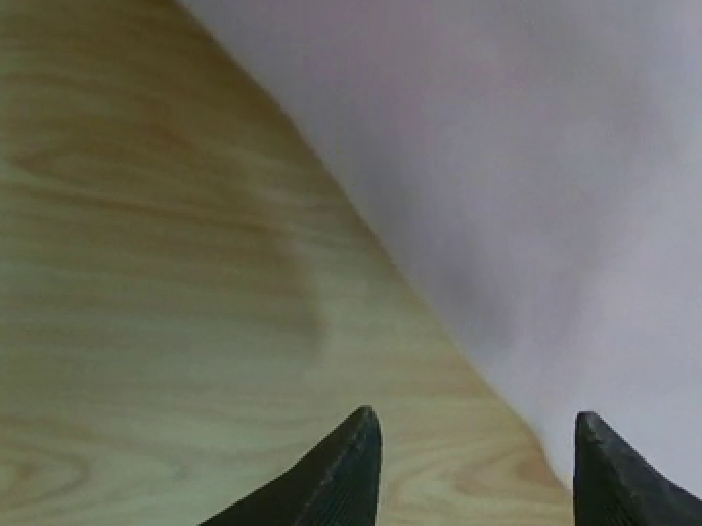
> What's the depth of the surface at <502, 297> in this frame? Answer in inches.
6.7
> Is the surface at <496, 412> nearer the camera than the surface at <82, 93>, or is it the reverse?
surface at <82, 93>
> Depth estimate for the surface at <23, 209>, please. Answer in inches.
5.2
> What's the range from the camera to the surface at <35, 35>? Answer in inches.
4.7
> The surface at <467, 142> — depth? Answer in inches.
5.7
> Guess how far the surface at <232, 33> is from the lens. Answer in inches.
5.0
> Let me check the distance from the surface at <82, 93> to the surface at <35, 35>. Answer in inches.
0.4
